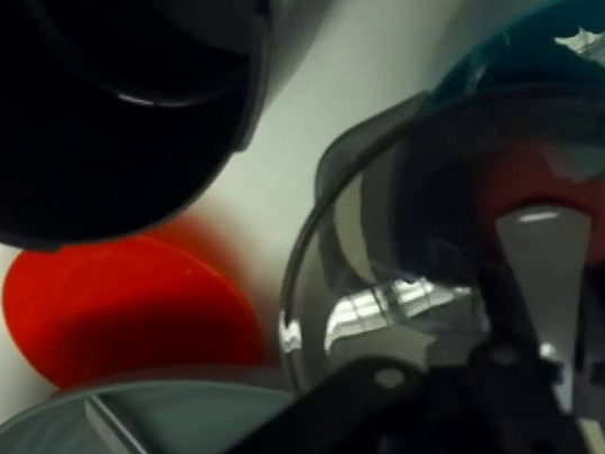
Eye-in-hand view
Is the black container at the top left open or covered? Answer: It is open.
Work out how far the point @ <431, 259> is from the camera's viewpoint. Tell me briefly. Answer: About 17.3 cm from the camera.
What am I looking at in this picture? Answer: It's a close-up of several round objects crowded together on a pale surface, including a black container, a bright orange-red piece and a shiny see-through one, with part of a dark gripper at the bottom.
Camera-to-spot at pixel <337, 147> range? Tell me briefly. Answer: Roughly 18.0 cm from the viewpoint.
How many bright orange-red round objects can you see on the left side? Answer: Just one.
